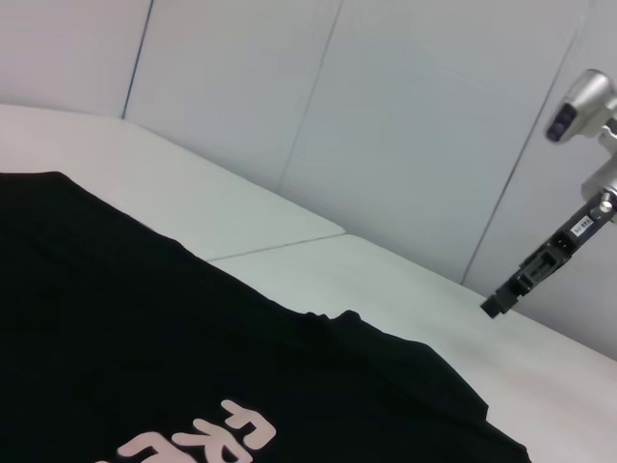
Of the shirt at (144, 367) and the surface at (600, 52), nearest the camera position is the shirt at (144, 367).
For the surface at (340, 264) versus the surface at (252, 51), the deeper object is the surface at (252, 51).
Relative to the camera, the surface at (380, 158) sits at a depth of 98 cm.
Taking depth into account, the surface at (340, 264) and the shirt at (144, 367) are 43 cm apart.
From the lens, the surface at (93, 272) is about 54 cm away.
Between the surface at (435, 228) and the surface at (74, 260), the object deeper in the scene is the surface at (435, 228).
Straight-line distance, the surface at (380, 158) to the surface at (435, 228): 15 cm.
